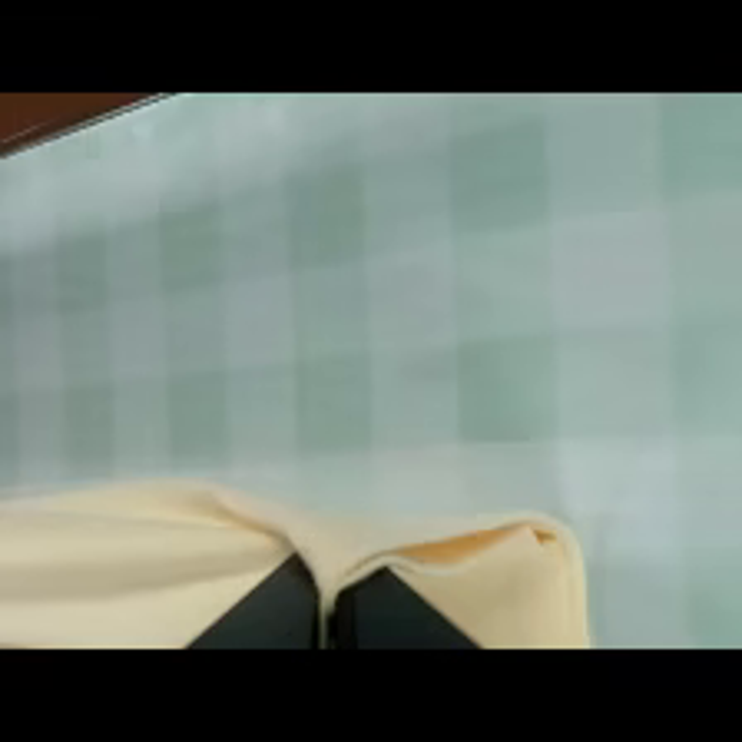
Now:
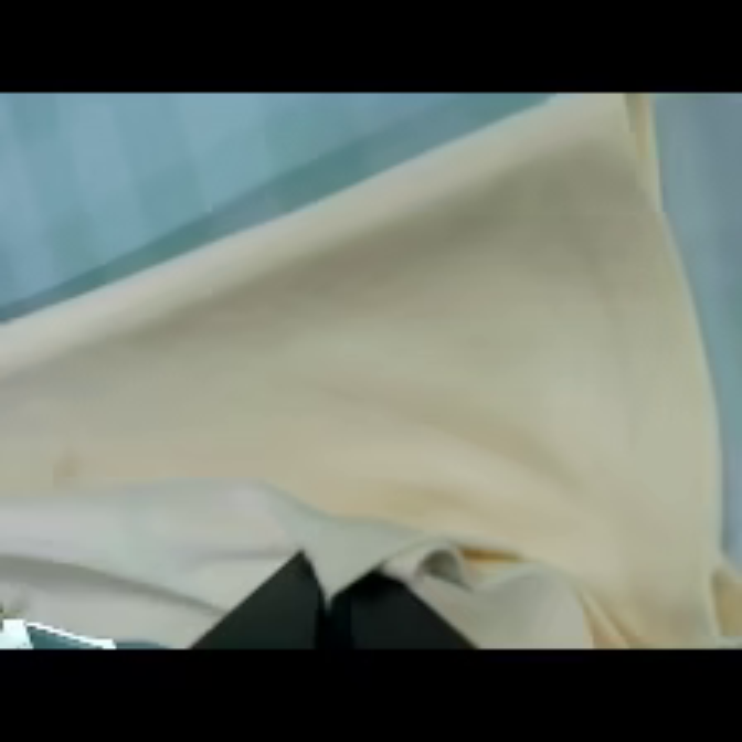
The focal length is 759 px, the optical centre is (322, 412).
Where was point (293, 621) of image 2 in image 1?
on the gripper
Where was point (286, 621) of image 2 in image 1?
on the gripper
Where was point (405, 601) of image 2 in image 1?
on the gripper
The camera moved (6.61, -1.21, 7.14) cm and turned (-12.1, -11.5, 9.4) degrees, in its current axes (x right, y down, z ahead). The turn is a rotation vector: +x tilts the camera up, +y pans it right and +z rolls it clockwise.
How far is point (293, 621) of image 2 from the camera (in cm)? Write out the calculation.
Match in image 1: it moves with the camera, so can't triangulate
Depth by eye ≈ 14.3 cm
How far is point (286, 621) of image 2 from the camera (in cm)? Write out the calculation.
Match in image 1: it moves with the camera, so can't triangulate
Depth by eye ≈ 14.2 cm
